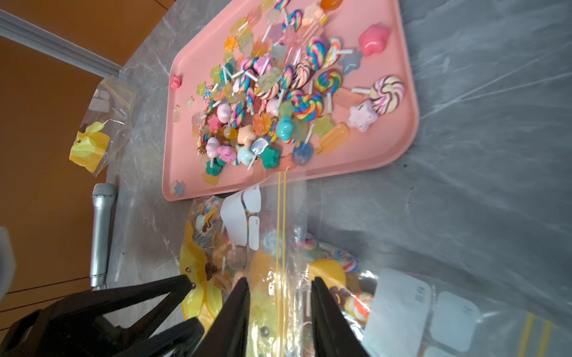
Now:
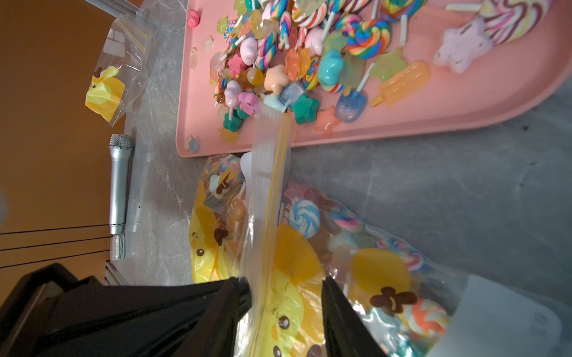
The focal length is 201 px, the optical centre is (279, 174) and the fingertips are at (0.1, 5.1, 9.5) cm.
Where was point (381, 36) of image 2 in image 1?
[316, 106]
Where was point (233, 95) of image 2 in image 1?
[213, 149]
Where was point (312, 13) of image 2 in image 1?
[268, 90]
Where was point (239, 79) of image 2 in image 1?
[218, 134]
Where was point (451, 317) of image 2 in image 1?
[373, 299]
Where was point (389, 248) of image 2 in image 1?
[334, 258]
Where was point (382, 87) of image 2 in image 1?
[320, 140]
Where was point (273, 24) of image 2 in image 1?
[242, 95]
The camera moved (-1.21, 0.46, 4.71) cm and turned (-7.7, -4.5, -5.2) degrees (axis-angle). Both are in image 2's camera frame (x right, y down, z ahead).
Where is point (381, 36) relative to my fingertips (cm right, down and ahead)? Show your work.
Match in image 1: (316, 106)
Lens distortion: small
Corrected for the turn = (316, 106) rotated by (7.7, 4.5, 5.2) degrees = (343, 77)
Parallax in y = 77 - 36 = 41 px
Pixels from centre = 77 - 174 = -97 px
Depth = (focal length · move down - pixels from centre · move ahead) / parallax = (201 · 0.46 - (-97) · 4.71) / 41 = (92.46 - (-456.87)) / 41 = 549.33 / 41 = 13.4 cm
Right of the camera ≈ 6.8 cm
Down from the camera ≈ -8.6 cm
Offset = (right, down, depth) - fingertips = (6.8, -8.6, 13.4) - (0.1, 5.1, 9.5) = (6.7, -13.7, 3.9) cm
Between the fingers? no
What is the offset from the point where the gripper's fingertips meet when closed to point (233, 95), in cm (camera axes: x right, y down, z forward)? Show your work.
Match in image 1: (213, 149)
Lens distortion: small, but non-square pixels can throw off triangulation
Estimated depth ≈ 20.0 cm
Right of the camera ≈ -4.6 cm
Down from the camera ≈ -7.3 cm
Offset = (right, down, depth) - fingertips = (-4.6, -7.3, 20.0) - (0.1, 5.1, 9.5) = (-4.7, -12.4, 10.5) cm
Between the fingers? no
